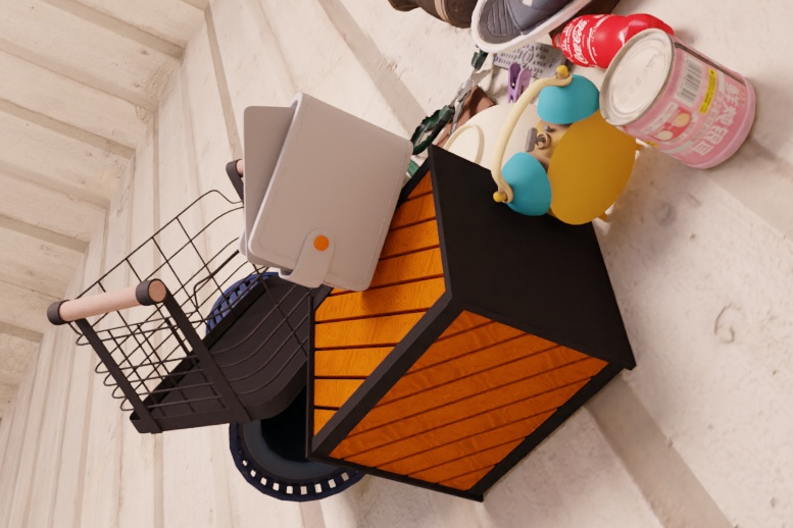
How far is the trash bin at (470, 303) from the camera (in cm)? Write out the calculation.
Edge pixels: (558, 221), (365, 472)
Real size ≈ 21.9 cm
Size in pixels = √((558 − 365)² + (472 − 221)²) = 317 px
Focal length ≈ 940 px
Distance = focal length × real size / size in pixels = 940 × 21.9 / 317 = 64.9 cm
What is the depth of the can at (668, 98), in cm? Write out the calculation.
Edge pixels: (610, 61), (745, 141)
Real size ≈ 9.9 cm
Size in pixels = √((745 − 610)² + (141 − 61)²) = 157 px
Distance = focal length × real size / size in pixels = 940 × 9.9 / 157 = 59.3 cm
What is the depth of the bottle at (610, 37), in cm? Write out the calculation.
Edge pixels: (552, 40), (673, 33)
Real size ≈ 9.5 cm
Size in pixels = √((673 − 552)² + (40 − 33)²) = 121 px
Distance = focal length × real size / size in pixels = 940 × 9.5 / 121 = 73.8 cm
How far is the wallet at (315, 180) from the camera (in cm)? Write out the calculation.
Edge pixels: (305, 93), (306, 287)
Real size ≈ 12.7 cm
Size in pixels = √((306 − 305)² + (287 − 93)²) = 194 px
Distance = focal length × real size / size in pixels = 940 × 12.7 / 194 = 61.5 cm
